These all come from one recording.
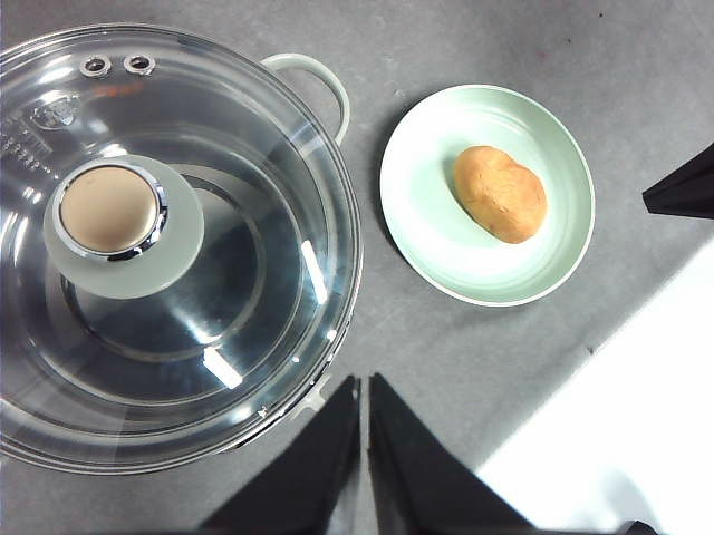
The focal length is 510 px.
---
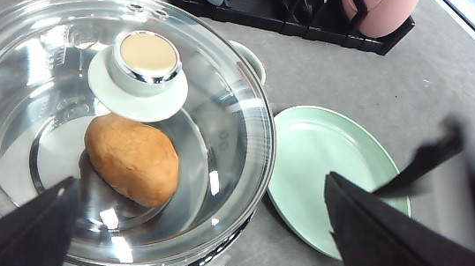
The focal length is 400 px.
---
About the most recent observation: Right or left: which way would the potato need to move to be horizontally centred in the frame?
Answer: Right
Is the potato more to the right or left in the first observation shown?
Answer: Right
